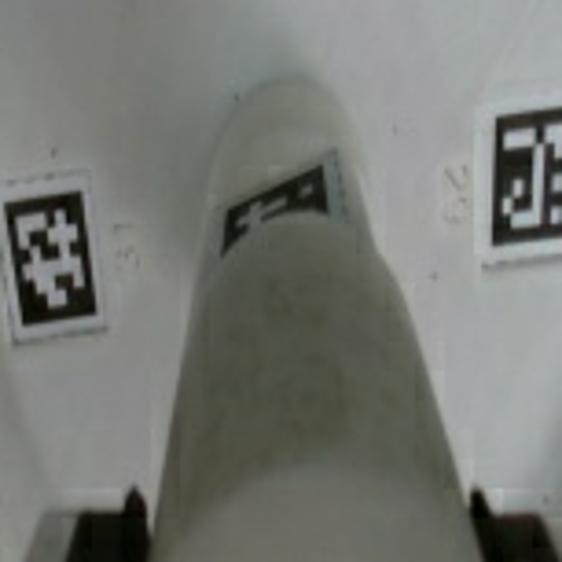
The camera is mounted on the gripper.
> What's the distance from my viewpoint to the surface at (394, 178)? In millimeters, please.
approximately 164mm
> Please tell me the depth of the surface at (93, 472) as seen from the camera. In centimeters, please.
approximately 18.2cm
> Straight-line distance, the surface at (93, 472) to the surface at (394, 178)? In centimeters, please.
approximately 10.5cm
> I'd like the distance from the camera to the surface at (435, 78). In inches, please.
approximately 6.2in
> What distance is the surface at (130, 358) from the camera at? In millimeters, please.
approximately 174mm
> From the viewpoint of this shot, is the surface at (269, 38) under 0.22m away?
yes
